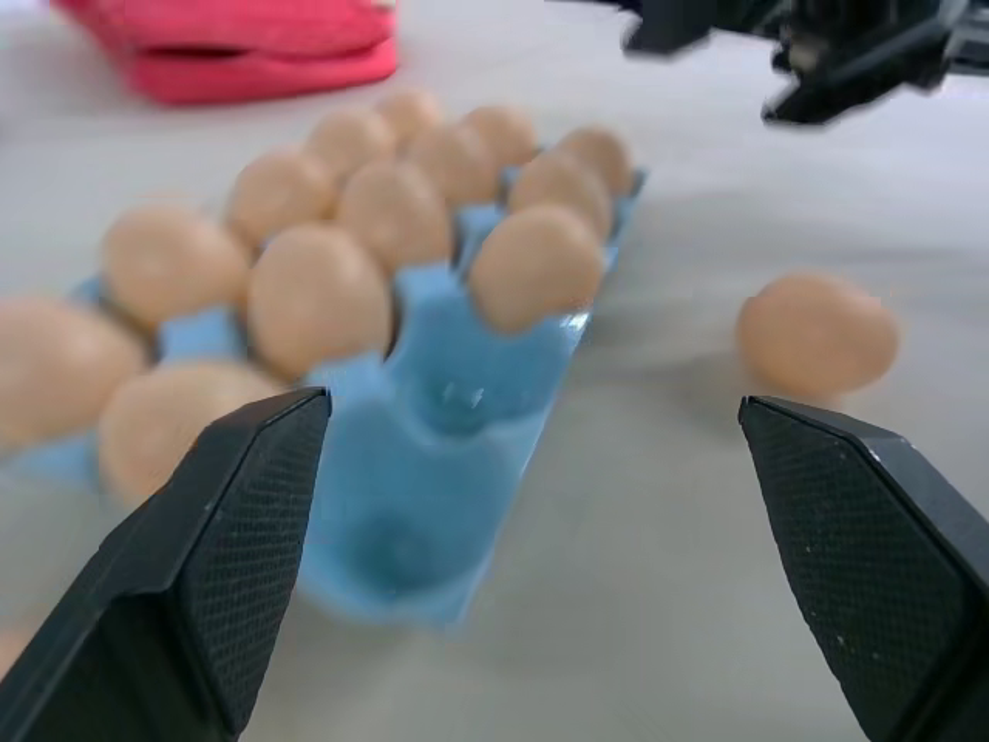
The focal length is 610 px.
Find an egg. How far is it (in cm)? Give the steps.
Position in the image: (812, 333)
Edges: (736, 335), (898, 335)
Apparent span = 898 − 736 = 162 px
Physical span ≈ 4.9 cm
Distance = focal length × physical span / apparent span = 610 × 4.9 / 162 = 18.5 cm
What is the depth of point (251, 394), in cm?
12.8
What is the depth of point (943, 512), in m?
0.063
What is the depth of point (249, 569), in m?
0.069
